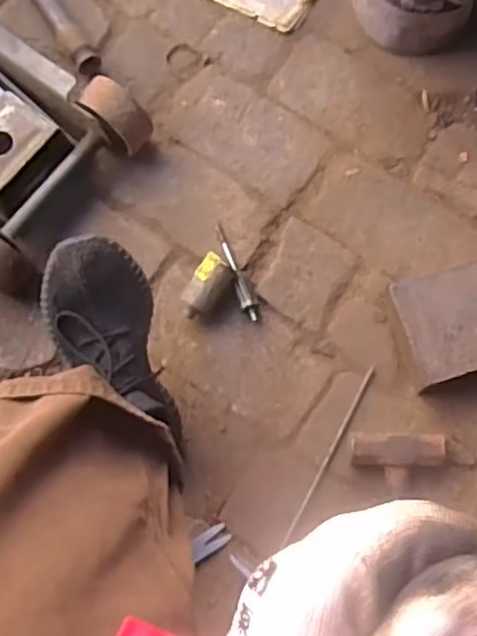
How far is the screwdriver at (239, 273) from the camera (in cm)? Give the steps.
Edge pixels: (222, 226), (256, 323)
Real span parallel to the image plane ~ 12.3 cm
Span in the image = sqrt((256 - 222)**2 + (323 - 226)**2) = 103 px
Focal length ~ 670 px
Depth = focal length * real span / span in the image = 670 * 12.3 / 103 = 80.0 cm
